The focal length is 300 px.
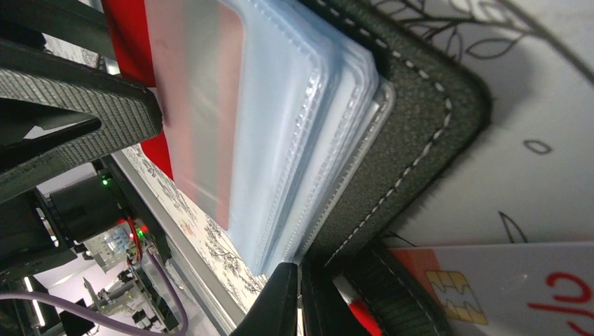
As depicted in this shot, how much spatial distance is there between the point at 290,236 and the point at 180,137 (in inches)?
1.89

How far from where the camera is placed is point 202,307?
301mm

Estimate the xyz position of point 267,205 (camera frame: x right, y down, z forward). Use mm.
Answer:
(-8, 9, 79)

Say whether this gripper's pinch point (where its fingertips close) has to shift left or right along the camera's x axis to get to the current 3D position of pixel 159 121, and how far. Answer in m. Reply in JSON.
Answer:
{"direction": "left", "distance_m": 0.044}

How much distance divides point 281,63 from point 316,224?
0.039m

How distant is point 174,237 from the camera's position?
269mm

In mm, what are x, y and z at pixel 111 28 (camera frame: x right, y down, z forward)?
(-53, -40, 84)

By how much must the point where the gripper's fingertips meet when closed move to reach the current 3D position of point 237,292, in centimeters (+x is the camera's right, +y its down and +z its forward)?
(-4.1, 4.5, 9.7)

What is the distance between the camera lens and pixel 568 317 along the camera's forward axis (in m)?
0.044

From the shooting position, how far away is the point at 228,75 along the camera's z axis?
64mm

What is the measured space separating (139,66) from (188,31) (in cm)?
3.1

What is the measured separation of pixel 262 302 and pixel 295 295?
0.014m

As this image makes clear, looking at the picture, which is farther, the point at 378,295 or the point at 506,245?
the point at 378,295

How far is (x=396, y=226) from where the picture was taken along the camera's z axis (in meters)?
0.063

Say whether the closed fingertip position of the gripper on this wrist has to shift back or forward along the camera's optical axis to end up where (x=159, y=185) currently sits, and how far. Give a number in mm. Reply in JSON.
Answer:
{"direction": "forward", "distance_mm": 134}

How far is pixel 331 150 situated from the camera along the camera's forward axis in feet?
0.185

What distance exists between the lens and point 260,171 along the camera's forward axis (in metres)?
0.074

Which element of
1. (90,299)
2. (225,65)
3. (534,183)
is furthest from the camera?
(90,299)

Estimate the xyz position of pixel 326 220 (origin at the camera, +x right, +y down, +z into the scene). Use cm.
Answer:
(0.7, 1.2, 7.1)

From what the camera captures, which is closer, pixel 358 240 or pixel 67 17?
pixel 358 240

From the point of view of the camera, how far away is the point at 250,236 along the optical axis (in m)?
0.096

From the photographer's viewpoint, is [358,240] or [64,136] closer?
[358,240]

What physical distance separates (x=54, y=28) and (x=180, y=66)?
0.055 meters

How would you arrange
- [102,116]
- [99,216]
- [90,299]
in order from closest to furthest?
[102,116] < [99,216] < [90,299]

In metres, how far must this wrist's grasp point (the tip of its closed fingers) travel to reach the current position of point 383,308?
0.030

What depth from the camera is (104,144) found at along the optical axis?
92mm
